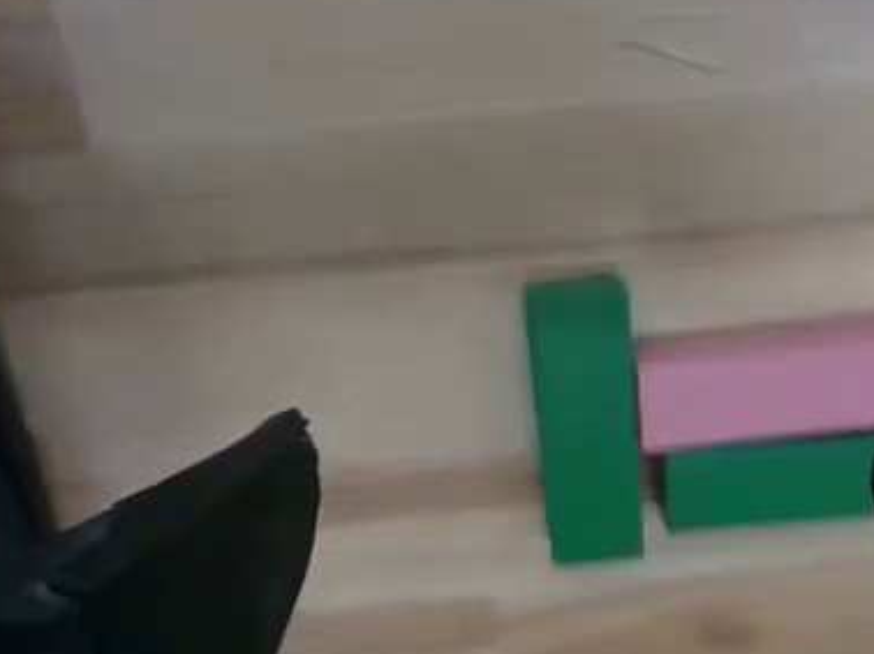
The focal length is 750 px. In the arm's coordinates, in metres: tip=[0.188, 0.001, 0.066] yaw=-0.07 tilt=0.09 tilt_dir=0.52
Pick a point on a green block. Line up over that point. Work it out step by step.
Green block: at (581, 343)
Going straight down, the gripper lands at: (557, 312)
Gap right in the picture ≈ 0.006 m
Gap up in the picture ≈ -0.008 m
Picture right, in the arm's axes = (cos(yaw), sin(yaw)) = (cos(-0.07), sin(-0.07)) = (0.998, -0.070)
Picture up, in the arm's axes = (-sin(yaw), cos(yaw)) = (0.070, 0.998)
Move = gap right × picture right + gap up × picture up = 0.006 × (0.998, -0.070) + (-0.008) × (0.070, 0.998) = (0.005, -0.008) m
New position = tip + move = (0.188, 0.001) + (0.005, -0.008) = (0.193, -0.007) m
Distance to move = √(0.005² + (-0.008)²) = 0.009 m
Lined up before moving (within 0.02 m)? 0.009 < 0.02, so yes
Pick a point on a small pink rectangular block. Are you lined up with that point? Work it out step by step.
Small pink rectangular block: at (808, 377)
Going straight down, the gripper lands at: (557, 312)
Gap right in the picture ≈ 0.060 m
Gap up in the picture ≈ -0.017 m
Picture right, in the arm's axes = (cos(yaw), sin(yaw)) = (cos(-0.07), sin(-0.07)) = (0.998, -0.070)
Picture up, in the arm's axes = (-sin(yaw), cos(yaw)) = (0.070, 0.998)
Move = gap right × picture right + gap up × picture up = 0.060 × (0.998, -0.070) + (-0.017) × (0.070, 0.998) = (0.059, -0.021) m
New position = tip + move = (0.188, 0.001) + (0.059, -0.021) = (0.247, -0.020) m
Distance to move = √(0.059² + (-0.021)²) = 0.063 m
Lined up (within 0.02 m)? 0.063 ≥ 0.02, so no
